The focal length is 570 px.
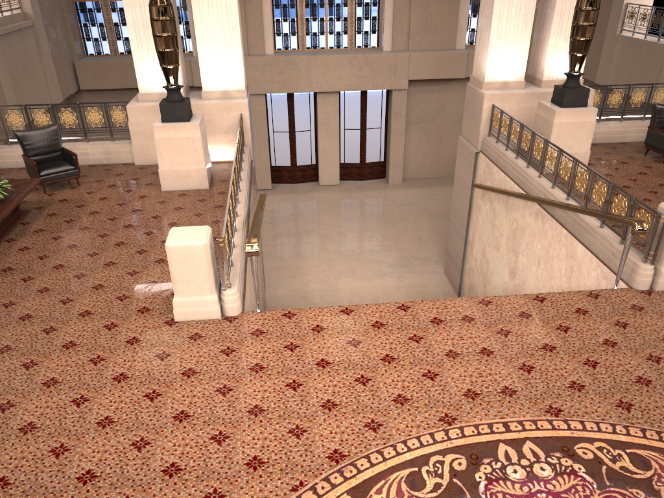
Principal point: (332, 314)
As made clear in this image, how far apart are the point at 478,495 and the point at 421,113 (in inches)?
593

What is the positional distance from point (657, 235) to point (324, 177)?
12.3 meters

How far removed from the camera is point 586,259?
22.1 feet

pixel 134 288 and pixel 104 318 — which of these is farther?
pixel 134 288

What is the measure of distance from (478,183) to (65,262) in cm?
669

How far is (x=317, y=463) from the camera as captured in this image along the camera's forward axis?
3.95 m

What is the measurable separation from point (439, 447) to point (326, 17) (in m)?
14.7

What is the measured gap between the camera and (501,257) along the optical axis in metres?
9.38

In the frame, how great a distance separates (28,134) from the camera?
8.45 meters

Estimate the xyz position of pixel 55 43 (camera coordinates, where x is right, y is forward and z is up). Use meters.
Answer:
(-6.69, 13.82, 6.57)

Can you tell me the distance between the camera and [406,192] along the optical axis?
55.1 feet

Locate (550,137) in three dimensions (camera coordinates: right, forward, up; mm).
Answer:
(3351, 8747, 2707)

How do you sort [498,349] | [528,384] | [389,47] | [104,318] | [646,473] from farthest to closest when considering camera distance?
[389,47]
[104,318]
[498,349]
[528,384]
[646,473]

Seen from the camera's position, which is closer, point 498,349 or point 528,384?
point 528,384

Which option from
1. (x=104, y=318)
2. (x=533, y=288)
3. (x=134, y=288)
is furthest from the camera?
(x=533, y=288)

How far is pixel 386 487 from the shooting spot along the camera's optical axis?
3.77 meters

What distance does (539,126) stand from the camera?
9088mm

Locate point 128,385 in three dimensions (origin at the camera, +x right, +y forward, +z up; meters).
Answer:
(-1.67, 4.70, -0.58)

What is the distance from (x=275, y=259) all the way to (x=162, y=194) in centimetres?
495

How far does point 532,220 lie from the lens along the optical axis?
320 inches

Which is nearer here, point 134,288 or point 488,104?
point 134,288

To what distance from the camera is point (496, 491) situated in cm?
374

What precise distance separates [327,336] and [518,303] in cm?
198
